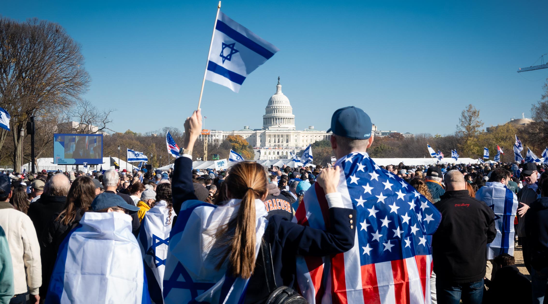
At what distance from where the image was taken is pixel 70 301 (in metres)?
2.62

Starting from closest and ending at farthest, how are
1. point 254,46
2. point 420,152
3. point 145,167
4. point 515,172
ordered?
point 254,46
point 515,172
point 145,167
point 420,152

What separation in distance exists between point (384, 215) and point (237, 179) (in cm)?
73

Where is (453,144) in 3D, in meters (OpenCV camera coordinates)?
(24.56, -1.09, 64.21)

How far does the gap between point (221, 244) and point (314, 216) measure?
1.56ft

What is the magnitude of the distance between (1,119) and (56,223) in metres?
14.2

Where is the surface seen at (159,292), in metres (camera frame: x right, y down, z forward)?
(-0.91, 1.13, 3.74)

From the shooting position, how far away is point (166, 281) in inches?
89.7

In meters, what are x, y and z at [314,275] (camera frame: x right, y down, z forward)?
(0.19, 0.59, 2.21)

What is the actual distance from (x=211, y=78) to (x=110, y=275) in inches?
60.0

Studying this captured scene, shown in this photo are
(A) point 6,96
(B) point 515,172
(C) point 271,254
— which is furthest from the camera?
(A) point 6,96

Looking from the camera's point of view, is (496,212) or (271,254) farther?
(496,212)

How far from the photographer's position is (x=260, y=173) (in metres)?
2.30

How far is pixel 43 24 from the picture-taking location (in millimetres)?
30588

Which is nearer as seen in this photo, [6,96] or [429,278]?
[429,278]

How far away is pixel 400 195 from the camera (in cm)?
233

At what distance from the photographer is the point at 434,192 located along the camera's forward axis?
6934 millimetres

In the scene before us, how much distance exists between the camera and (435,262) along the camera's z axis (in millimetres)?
3960

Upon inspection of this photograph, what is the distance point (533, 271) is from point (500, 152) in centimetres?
2764

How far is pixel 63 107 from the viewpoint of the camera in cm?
3122

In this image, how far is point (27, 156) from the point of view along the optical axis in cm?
3903

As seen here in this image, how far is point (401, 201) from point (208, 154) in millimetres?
72950

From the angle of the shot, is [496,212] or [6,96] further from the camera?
[6,96]
